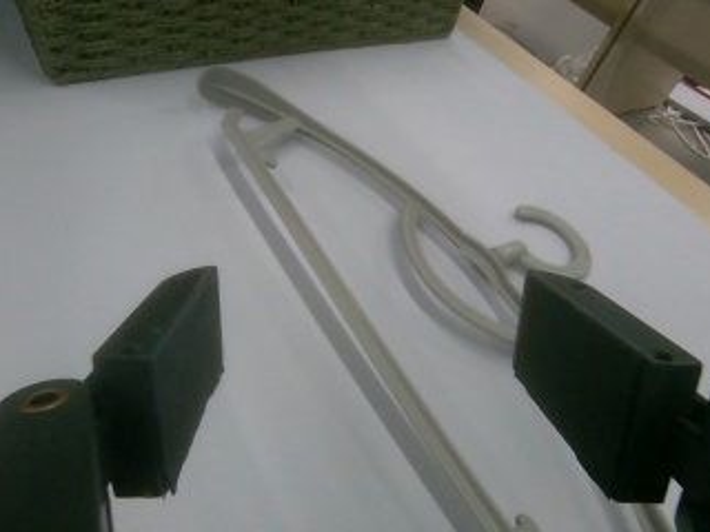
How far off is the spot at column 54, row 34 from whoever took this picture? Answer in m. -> Looks like 0.300 meters.
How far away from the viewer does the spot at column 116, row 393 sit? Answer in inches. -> Looks like 2.6 inches.
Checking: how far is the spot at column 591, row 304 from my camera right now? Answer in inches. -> The camera is 3.5 inches from the spot at column 591, row 304.
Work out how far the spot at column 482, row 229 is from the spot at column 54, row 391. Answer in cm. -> Approximately 28.6 centimeters.
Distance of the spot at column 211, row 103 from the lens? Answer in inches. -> Maybe 13.6 inches.
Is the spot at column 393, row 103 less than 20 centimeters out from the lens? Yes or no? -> no
